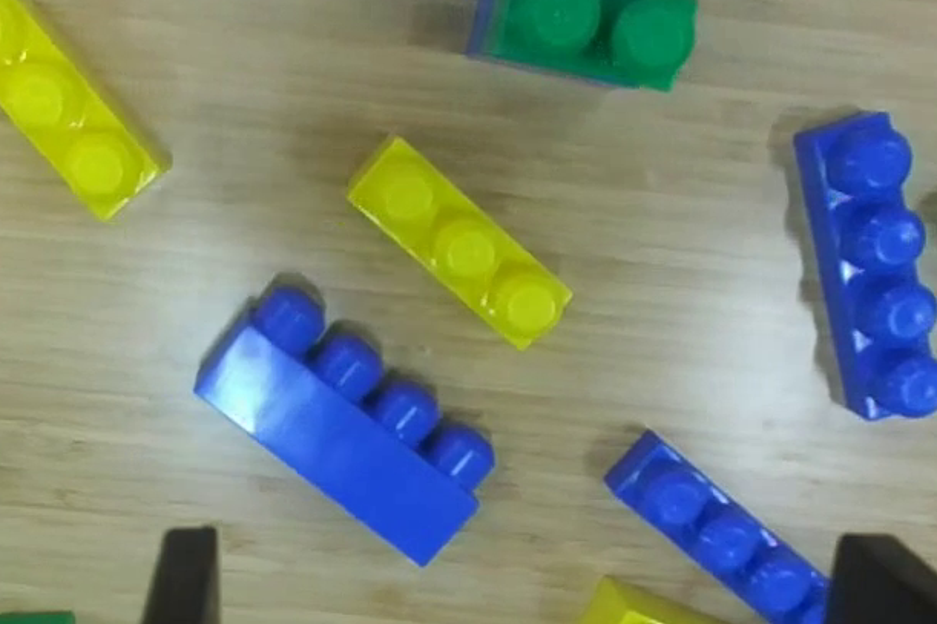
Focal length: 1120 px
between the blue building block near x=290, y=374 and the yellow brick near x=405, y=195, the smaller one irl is the yellow brick.
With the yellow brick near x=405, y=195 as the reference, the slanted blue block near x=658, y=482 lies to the right in the picture.
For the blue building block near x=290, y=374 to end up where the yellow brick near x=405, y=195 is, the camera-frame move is 1.7 inches to the right, 2.5 inches up and 1.8 inches back.
